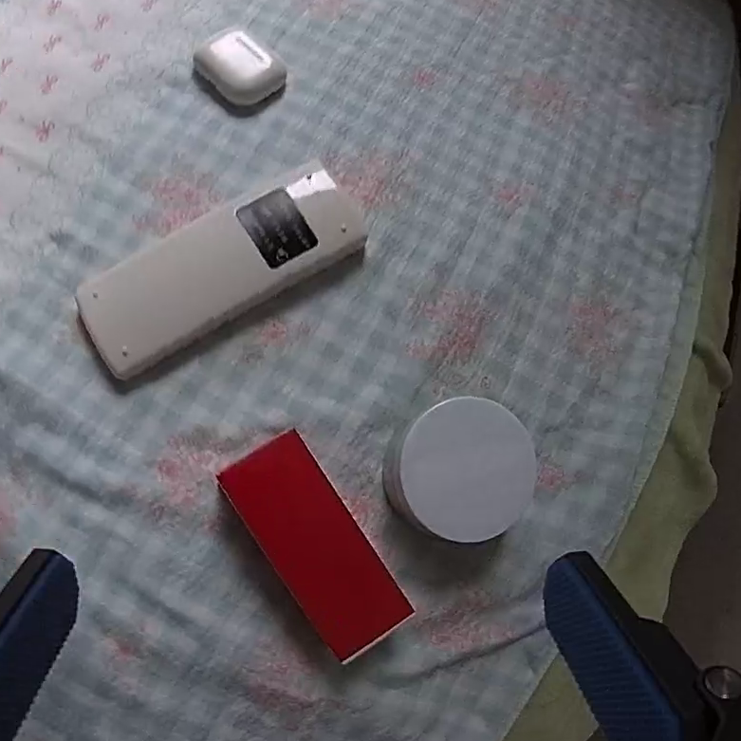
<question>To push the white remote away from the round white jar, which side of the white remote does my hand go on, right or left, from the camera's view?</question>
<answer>Right.</answer>
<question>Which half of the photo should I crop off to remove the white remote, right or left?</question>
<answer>Left.</answer>
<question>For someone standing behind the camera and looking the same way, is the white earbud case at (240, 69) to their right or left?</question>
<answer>Left.</answer>
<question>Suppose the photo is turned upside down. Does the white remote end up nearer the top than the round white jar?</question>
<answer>No.</answer>
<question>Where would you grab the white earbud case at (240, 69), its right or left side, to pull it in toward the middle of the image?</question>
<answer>Right.</answer>
